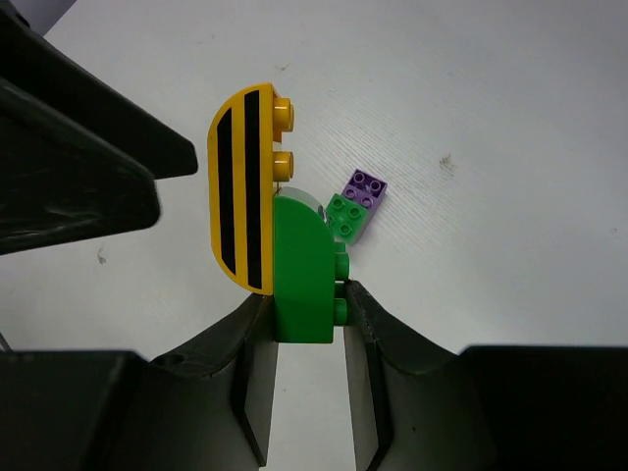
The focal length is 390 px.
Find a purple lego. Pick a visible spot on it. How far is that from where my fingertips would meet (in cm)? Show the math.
Where the fingertips would meet: at (310, 288), depth ~ 14.9 cm
Purple lego: at (365, 188), depth ~ 33.8 cm
Forward = object depth - fingertip depth = 33.8 - 14.9 = 18.9 cm
Right of the fingertips ~ 4.8 cm
Down from the fingertips ~ -6.0 cm
Straight-line distance = sqrt(forward**2 + right**2 + down**2) = sqrt(18.9**2 + 4.8**2 + (-6.0)**2) = 20.4 cm
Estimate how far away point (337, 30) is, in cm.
38.9
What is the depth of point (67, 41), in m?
0.47
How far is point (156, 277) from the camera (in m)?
0.38
